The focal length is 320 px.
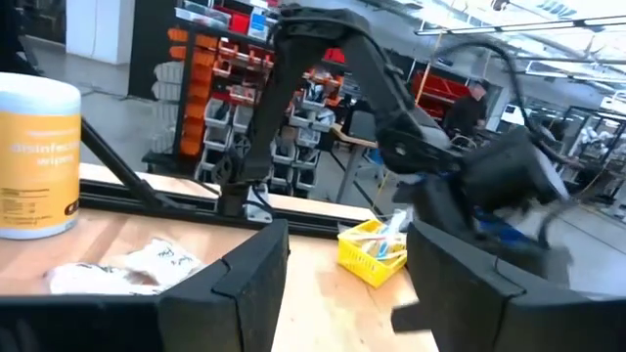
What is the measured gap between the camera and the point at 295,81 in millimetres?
487

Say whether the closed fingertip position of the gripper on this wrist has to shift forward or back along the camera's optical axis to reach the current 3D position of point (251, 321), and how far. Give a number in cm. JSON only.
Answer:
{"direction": "back", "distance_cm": 4.2}

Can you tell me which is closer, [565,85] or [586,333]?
[586,333]

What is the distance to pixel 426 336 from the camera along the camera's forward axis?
1.581ft

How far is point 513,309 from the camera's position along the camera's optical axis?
2.20 inches

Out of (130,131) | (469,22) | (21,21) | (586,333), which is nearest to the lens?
(586,333)

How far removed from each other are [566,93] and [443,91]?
2.156 metres

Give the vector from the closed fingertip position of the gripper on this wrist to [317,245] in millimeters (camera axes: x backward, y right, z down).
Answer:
(-534, -5, 121)

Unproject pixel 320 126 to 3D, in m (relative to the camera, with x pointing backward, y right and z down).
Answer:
(-2.224, 0.041, -0.354)

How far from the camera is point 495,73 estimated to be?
4.941 meters

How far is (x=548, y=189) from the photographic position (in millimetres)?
255

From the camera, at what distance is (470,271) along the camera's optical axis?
6.8 centimetres

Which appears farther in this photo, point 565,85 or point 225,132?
point 565,85

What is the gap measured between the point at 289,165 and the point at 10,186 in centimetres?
193.8

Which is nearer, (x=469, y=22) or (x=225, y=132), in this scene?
(x=225, y=132)

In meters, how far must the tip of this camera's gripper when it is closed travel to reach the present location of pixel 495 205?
0.227

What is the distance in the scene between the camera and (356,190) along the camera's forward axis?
3.477 m

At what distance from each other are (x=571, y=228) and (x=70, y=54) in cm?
748.9

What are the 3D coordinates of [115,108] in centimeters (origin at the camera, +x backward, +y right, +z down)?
(-372.4, -236.0, -82.0)

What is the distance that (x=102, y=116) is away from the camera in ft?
10.999

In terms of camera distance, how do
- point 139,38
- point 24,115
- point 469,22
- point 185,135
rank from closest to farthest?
point 24,115
point 185,135
point 139,38
point 469,22

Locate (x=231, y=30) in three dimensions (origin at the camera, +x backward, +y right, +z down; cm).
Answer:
(-226.1, -59.8, -105.2)

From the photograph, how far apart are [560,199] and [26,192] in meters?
0.616

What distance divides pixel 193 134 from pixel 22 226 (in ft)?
7.463

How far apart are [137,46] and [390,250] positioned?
4149 millimetres

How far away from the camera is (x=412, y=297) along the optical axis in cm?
56.7

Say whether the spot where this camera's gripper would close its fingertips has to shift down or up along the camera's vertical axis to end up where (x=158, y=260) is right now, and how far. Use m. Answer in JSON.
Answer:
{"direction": "down", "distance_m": 0.098}
